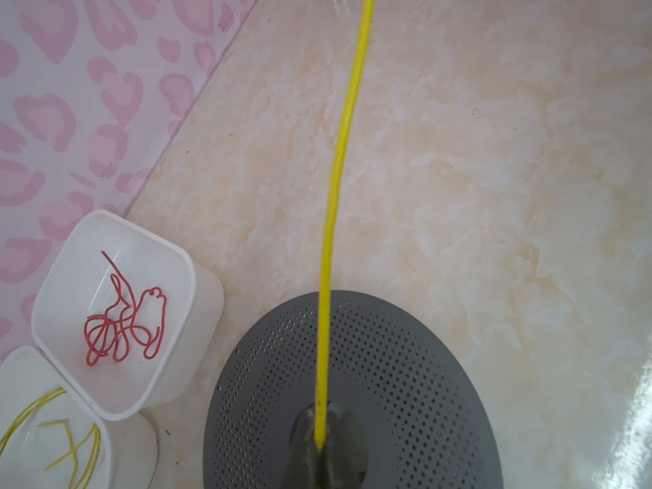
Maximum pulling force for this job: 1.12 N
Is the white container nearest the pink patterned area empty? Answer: No, it isn't.
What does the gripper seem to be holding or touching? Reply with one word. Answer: Wire
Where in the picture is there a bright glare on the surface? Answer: In the lower right corner.
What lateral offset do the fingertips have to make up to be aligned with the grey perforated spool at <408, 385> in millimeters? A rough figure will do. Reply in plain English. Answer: Estimate: 59 mm to the right.
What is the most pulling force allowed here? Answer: The maximum pulling force is 1.12 N.
